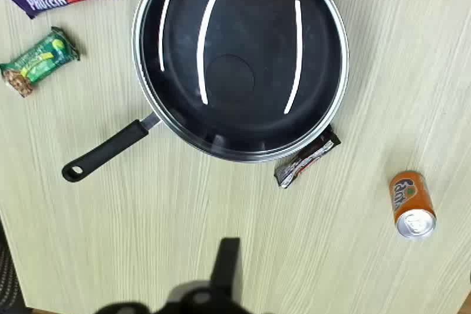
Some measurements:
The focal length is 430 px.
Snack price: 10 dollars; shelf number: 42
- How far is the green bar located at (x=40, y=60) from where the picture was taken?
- Maybe 620 mm.
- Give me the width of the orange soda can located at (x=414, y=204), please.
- 55 mm
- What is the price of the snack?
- The snack costs 10 dollars.
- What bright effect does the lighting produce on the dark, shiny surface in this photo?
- The overhead lights show up as bright white streaks reflected on it.
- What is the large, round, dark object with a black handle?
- A frying pan
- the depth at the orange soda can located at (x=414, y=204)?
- Looks like 603 mm.
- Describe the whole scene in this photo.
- A black pan with a lighter rim sits on a pale wood-grain table, seen from above. Around it are a few wrapped snacks and an orange drink can. Part of a black gripper shows at the bottom edge.
